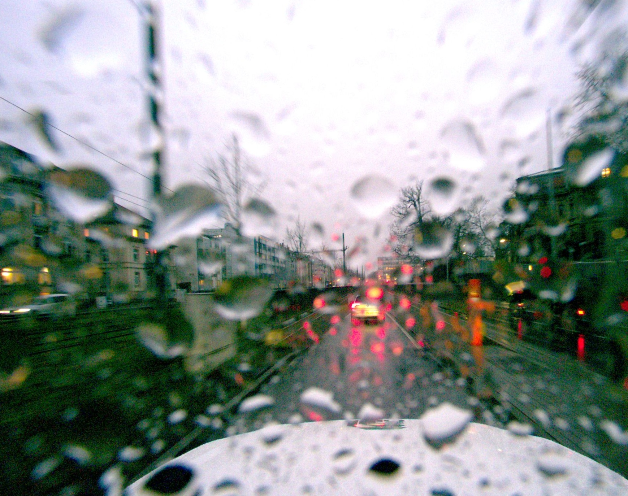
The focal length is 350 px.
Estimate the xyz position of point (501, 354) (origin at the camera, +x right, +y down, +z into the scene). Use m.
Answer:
(3.61, 2.00, 6.07)

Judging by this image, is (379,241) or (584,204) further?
(379,241)

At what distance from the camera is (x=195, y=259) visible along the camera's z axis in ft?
260

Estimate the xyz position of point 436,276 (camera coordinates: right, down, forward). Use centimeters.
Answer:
(1770, 393, 4797)

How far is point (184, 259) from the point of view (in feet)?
261

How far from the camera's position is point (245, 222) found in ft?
37.8

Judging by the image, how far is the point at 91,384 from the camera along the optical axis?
6.11 m

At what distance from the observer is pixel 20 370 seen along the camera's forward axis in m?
7.76

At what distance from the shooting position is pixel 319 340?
10.4 m

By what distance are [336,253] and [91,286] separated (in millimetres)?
40680

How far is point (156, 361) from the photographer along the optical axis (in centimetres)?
738

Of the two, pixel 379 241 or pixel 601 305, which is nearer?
pixel 601 305

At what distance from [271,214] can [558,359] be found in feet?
29.5

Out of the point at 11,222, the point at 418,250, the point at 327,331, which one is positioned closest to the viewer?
the point at 327,331

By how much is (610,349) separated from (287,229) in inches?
735

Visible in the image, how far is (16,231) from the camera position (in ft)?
137

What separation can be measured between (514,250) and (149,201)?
5136 centimetres

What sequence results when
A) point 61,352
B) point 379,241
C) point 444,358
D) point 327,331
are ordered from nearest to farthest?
point 444,358 → point 61,352 → point 327,331 → point 379,241

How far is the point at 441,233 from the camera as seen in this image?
6412cm

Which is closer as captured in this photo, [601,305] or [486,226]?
[601,305]

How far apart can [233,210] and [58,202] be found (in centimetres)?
4636

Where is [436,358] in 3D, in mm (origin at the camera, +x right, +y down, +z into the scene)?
(2681, 2357, 7080)

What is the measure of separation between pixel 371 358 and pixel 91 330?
1142 cm
